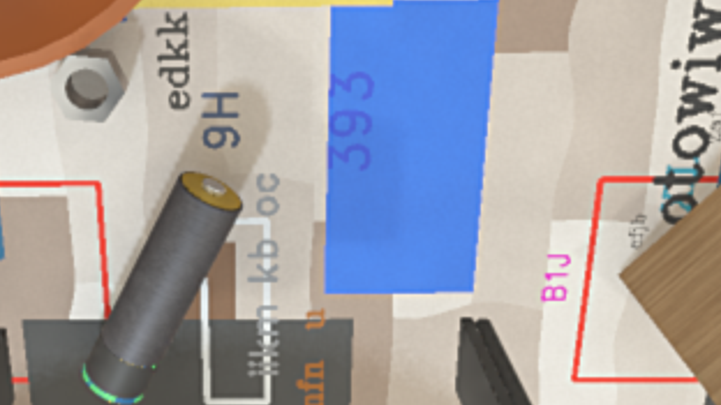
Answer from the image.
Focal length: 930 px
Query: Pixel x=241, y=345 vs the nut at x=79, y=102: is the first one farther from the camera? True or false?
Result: True
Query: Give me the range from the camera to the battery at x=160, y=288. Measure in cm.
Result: 18.2cm
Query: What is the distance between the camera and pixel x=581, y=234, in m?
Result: 0.203m
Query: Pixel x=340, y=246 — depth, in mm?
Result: 198mm
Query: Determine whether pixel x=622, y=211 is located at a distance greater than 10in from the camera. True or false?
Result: False
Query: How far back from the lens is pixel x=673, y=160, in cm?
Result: 19.8cm
